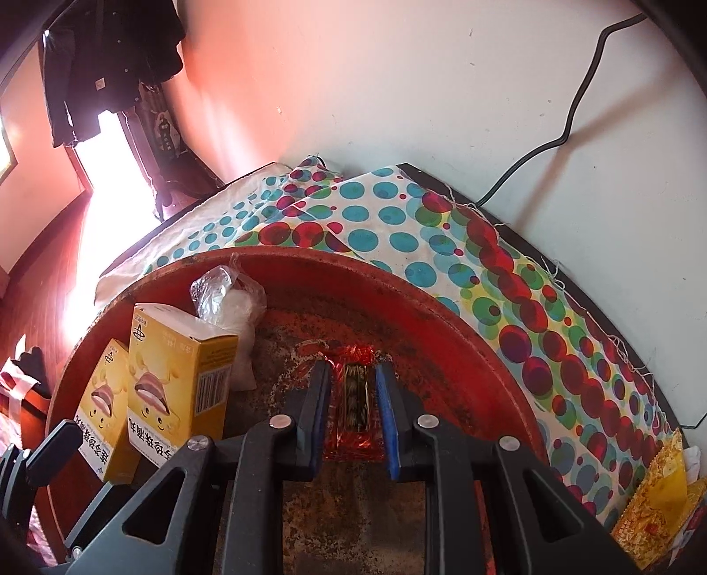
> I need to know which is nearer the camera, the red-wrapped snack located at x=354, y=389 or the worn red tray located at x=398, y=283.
The red-wrapped snack.
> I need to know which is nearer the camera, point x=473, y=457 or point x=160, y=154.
Point x=473, y=457.
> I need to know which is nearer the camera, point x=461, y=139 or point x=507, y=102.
Point x=507, y=102.
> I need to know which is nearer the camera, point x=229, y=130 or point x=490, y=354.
Point x=490, y=354.
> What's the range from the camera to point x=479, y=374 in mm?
131 mm.
